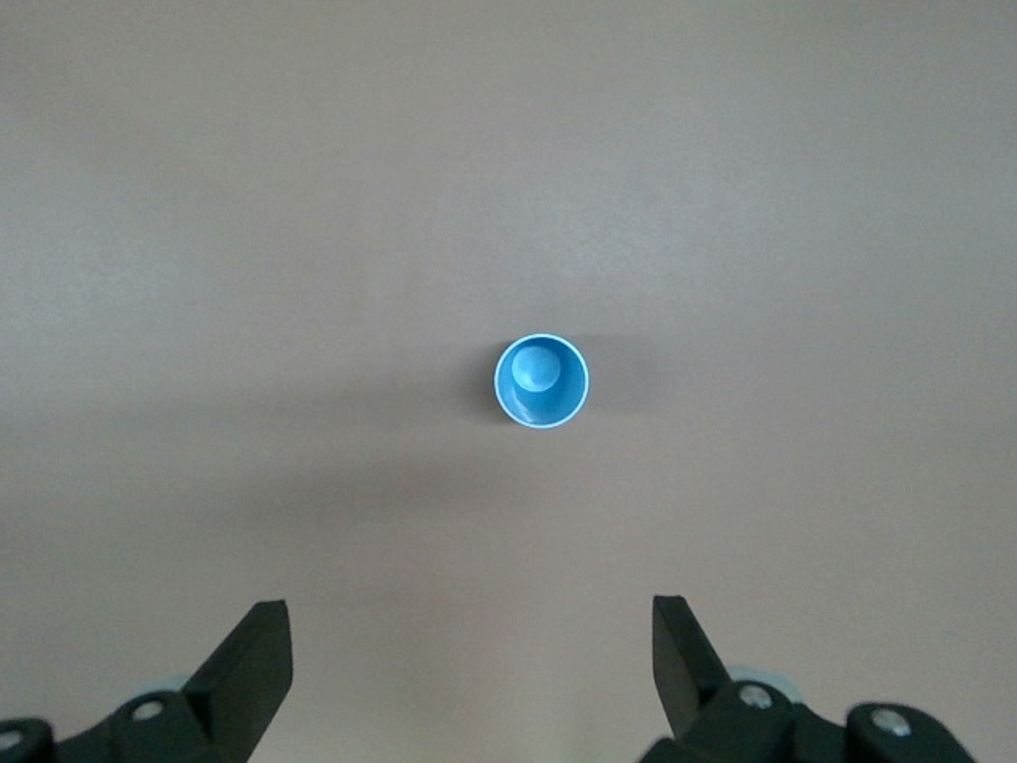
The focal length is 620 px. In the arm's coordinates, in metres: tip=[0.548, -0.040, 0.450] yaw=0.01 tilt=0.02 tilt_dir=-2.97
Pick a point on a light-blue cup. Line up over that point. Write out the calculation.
Light-blue cup: pixel (542, 374)
Where the gripper would land: (505, 398)
Gap right in the image ≈ 0.035 m
Gap up in the image ≈ 0.017 m
Image right, in the arm's axes = (cos(yaw), sin(yaw)) = (cos(0.01), sin(0.01)) = (1.000, 0.010)
Image up, in the arm's axes = (-sin(yaw), cos(yaw)) = (-0.010, 1.000)
Move = gap right × image right + gap up × image up = 0.035 × (1.000, 0.010) + 0.017 × (-0.010, 1.000) = (0.035, 0.017) m
Goal = tip + move = (0.548, -0.040) + (0.035, 0.017) = (0.583, -0.023) m
Distance to move = √(0.035² + 0.017²) = 0.039 m
Lined up before the move (within 0.02 m)? 0.039 ≥ 0.02, so no
